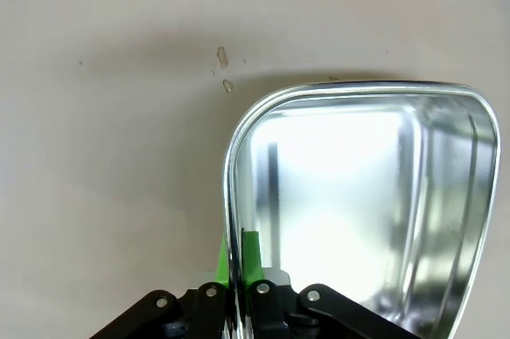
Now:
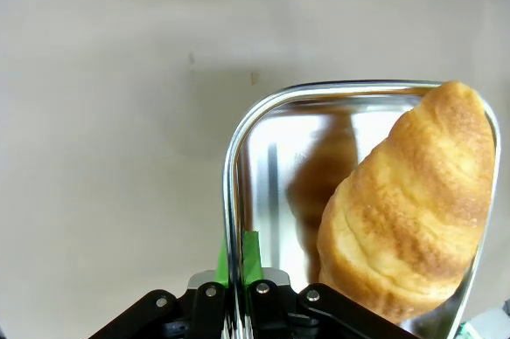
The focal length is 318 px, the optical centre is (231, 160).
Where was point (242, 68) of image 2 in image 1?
[313, 74]
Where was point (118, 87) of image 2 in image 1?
[93, 115]
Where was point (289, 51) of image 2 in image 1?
[385, 46]
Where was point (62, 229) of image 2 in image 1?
[39, 321]
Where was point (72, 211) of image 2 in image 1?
[47, 300]
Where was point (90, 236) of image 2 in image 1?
[78, 333]
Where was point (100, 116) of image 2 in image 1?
[67, 165]
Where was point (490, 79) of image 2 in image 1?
out of view
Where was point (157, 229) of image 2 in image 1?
hidden
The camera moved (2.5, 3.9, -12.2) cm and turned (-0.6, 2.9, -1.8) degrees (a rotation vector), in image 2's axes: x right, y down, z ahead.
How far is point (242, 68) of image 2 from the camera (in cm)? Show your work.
In image 1: (313, 74)
Lens distortion: small
With the camera's turn undone = (313, 74) rotated by (0.6, -2.9, 1.8) degrees = (299, 74)
Disparity in x = 299 - 242 = 57 px
Pixels from centre = 299 - 231 = 68 px
Depth = (focal length · move right - pixels from centre · move ahead) / disparity = (318 · 2.5 - 68 · (-12.2)) / 57 = (795 - (-829.6)) / 57 = 1624.6 / 57 = 28.5 cm
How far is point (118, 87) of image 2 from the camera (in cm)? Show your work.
In image 1: (93, 115)
Lens distortion: too large to triangulate
Depth ≈ 27.0 cm
